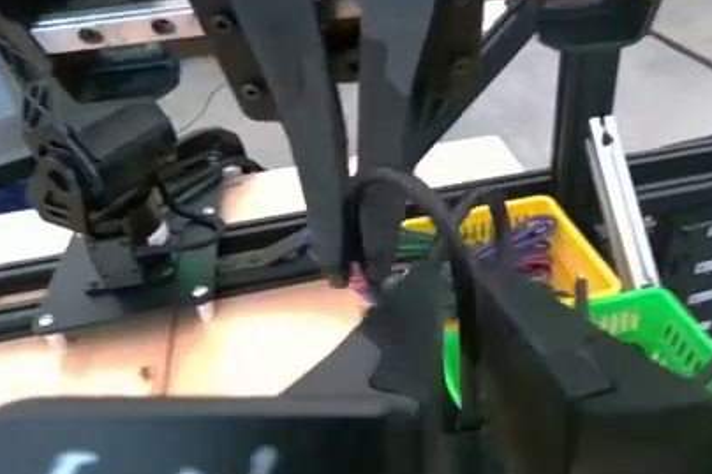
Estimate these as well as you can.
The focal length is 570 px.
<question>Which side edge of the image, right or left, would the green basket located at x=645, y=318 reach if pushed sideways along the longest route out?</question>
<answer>Left.</answer>
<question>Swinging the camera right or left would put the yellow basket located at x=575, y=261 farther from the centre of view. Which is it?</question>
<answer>Left.</answer>
